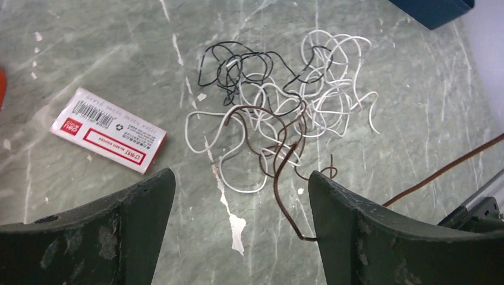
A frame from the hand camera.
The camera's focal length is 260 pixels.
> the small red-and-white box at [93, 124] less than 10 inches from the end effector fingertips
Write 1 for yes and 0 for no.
1
